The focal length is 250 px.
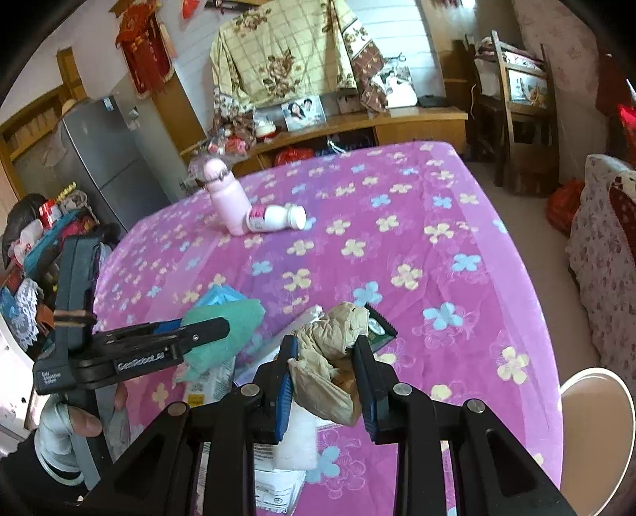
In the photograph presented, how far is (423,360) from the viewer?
21.8cm

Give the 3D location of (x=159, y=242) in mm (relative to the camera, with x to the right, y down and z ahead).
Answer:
(-521, -128, 664)

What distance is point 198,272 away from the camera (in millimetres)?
448

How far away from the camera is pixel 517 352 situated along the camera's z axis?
18.3 cm

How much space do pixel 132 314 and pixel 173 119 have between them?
73.48 inches

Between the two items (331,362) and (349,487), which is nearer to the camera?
(331,362)

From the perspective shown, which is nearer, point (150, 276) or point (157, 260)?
point (150, 276)

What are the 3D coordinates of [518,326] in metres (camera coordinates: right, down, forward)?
(0.215, 0.049, 0.199)

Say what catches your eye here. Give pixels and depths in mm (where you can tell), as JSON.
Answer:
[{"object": "chair", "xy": [516, 99]}, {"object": "fridge", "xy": [104, 159]}, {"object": "crumpled beige paper bag", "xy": [329, 349], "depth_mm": 110}, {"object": "wooden cabinet", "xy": [357, 122], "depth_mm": 1127}]

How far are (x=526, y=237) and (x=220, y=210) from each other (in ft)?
3.764

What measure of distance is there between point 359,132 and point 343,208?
1148 millimetres

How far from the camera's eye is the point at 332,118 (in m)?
1.305

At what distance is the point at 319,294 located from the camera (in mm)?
318

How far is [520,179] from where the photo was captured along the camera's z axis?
0.880 meters

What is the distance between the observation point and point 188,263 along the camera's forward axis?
48.9 centimetres

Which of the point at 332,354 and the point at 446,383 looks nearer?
the point at 332,354

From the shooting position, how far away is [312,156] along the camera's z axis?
1387 mm

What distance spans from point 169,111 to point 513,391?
2367mm
